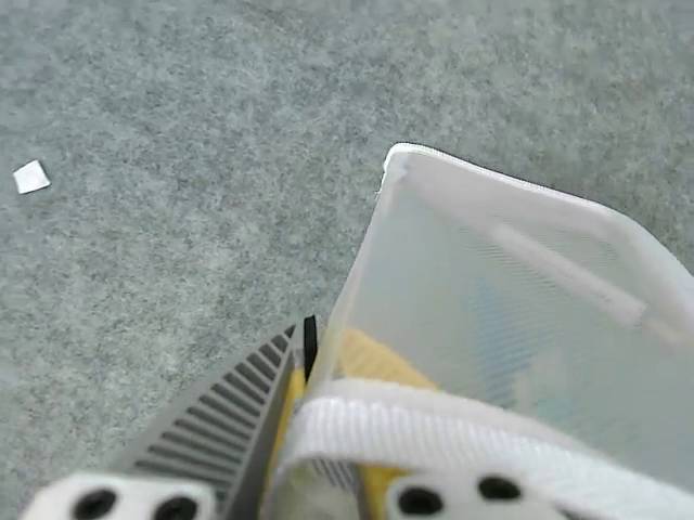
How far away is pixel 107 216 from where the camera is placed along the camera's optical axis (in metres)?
0.233

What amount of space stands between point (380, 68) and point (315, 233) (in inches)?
3.25

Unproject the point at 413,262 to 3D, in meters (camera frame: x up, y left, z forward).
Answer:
(-0.004, -0.028, 0.177)

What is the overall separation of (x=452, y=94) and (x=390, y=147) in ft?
0.123

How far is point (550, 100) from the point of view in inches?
9.29

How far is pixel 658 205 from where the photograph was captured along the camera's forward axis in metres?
0.252

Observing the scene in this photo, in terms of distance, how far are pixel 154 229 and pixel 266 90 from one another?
8.4cm

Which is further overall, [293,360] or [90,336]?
[90,336]

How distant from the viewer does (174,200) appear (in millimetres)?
234

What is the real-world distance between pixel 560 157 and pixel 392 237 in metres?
0.118

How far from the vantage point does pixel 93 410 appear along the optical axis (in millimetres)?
249

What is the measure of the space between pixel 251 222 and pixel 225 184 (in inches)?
0.85

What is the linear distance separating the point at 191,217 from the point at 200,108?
5.0 cm

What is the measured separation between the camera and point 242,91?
225mm

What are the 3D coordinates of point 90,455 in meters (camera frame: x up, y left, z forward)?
(-0.104, 0.125, 0.253)

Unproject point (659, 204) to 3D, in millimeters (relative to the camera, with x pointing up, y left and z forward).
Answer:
(25, -166, 253)

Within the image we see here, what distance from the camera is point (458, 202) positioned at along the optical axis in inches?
7.10

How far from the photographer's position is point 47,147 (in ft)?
0.741

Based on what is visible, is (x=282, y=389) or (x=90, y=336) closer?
(x=282, y=389)

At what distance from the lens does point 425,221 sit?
17.9 cm
